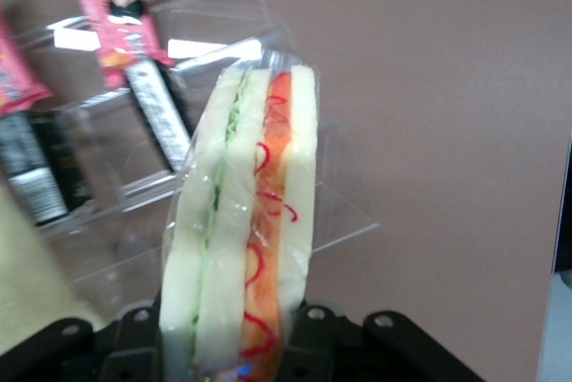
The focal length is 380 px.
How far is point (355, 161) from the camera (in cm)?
40.4
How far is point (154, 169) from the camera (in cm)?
38.5
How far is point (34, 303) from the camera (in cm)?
19.6
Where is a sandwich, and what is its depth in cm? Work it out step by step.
Pixel: (241, 238)
Opposite edges: (169, 216), (313, 223)
Apparent span = √((313 - 169)² + (223 - 216)²) = 144 px
True span ≈ 4.6 cm
Distance from the camera = focal length · true span / apparent span = 380 · 4.6 / 144 = 12.1 cm
